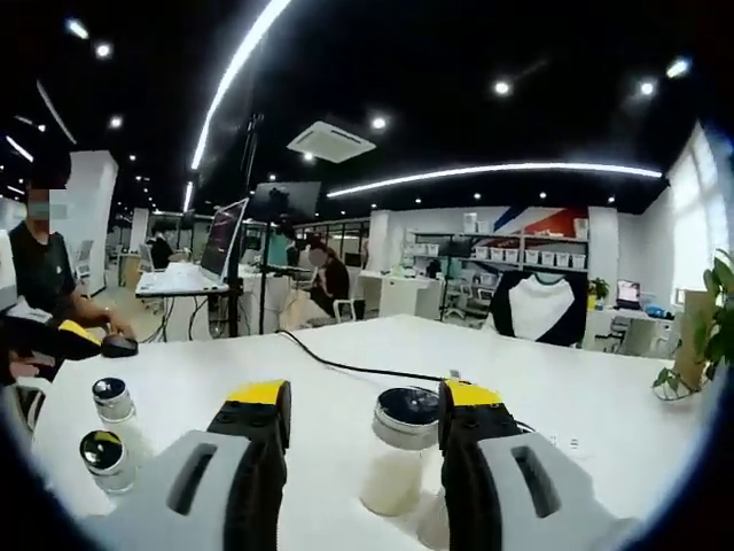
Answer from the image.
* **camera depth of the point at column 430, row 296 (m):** 3.90
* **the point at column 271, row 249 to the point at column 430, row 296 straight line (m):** 2.85
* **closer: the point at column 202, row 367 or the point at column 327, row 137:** point at column 202, row 367
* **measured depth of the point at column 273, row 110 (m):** 2.33
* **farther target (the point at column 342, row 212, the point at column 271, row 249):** point at column 342, row 212
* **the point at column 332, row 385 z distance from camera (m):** 0.39
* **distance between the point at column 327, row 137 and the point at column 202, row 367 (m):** 3.04
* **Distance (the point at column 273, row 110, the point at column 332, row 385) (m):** 3.13
